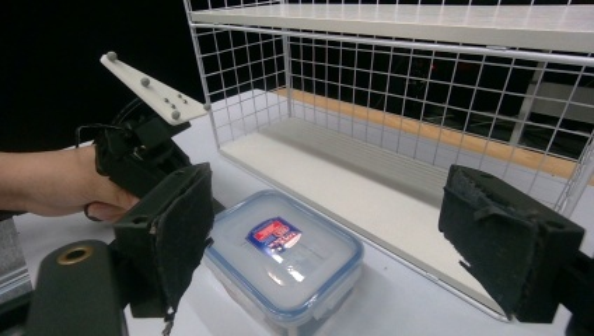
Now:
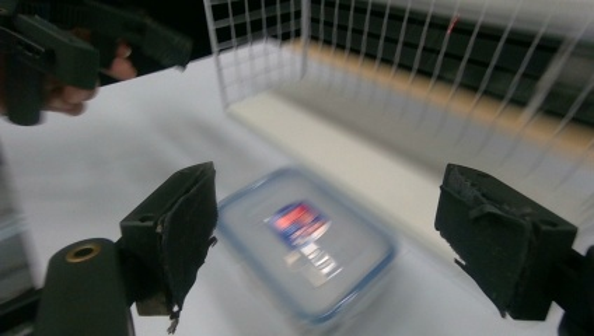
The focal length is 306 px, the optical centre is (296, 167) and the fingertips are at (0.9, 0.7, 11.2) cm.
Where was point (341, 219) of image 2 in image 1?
[312, 229]
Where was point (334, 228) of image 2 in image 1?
[304, 239]
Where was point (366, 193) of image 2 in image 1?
[339, 211]
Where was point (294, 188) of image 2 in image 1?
[270, 207]
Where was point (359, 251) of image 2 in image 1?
[328, 254]
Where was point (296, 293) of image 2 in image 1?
[271, 293]
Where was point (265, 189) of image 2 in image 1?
[245, 210]
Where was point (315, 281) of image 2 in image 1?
[289, 281]
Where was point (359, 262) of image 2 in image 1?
[327, 264]
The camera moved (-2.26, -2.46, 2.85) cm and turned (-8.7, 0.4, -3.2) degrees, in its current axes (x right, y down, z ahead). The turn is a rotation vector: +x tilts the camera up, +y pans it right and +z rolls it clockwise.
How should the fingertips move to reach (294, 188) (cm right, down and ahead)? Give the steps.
In image 1: (270, 207)
Lens distortion: small
Corrected for the turn = (270, 207) rotated by (8.7, -0.4, 3.2) degrees = (267, 159)
Parallax in y = 159 − 188 = -29 px
Pixels from centre = 159 − 167 = -8 px
Depth = (focal length × move down − pixels from centre × move ahead) ÷ parallax = (306 × (-2.46) − (-8) × 2.85) ÷ (-29) = (-752.76 − (-22.8)) ÷ (-29) = -729.96 ÷ (-29) = 25.2 cm
Right of the camera = (x − centre x) × depth ÷ focal length = (294 − 296) × 25.2 ÷ 306 = -0.2 cm
Down from the camera = (y − centre y) × depth ÷ focal length = (188 − 167) × 25.2 ÷ 306 = 1.7 cm
From the fingertips = (right, down, depth) − fingertips = (-0.2, 1.7, 25.2) − (0.9, 0.7, 11.2) = (-1.1, 1.0, 14.0) cm
Between the fingers? no
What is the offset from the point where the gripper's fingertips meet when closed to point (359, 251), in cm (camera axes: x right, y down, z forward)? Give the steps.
In image 1: (328, 254)
Lens distortion: small
Corrected for the turn = (328, 254) rotated by (8.7, -0.4, 3.2) degrees = (321, 207)
Parallax in y = 207 − 251 = -44 px
Pixels from centre = 207 − 167 = 40 px
Depth = (focal length × move down − pixels from centre × move ahead) ÷ parallax = (306 × (-2.46) − 40 × 2.85) ÷ (-44) = (-752.76 − 114) ÷ (-44) = -866.76 ÷ (-44) = 19.7 cm
Right of the camera = (x − centre x) × depth ÷ focal length = (359 − 296) × 19.7 ÷ 306 = 4.1 cm
Down from the camera = (y − centre y) × depth ÷ focal length = (251 − 167) × 19.7 ÷ 306 = 5.4 cm
From the fingertips = (right, down, depth) − fingertips = (4.1, 5.4, 19.7) − (0.9, 0.7, 11.2) = (3.2, 4.7, 8.5) cm
Between the fingers? no
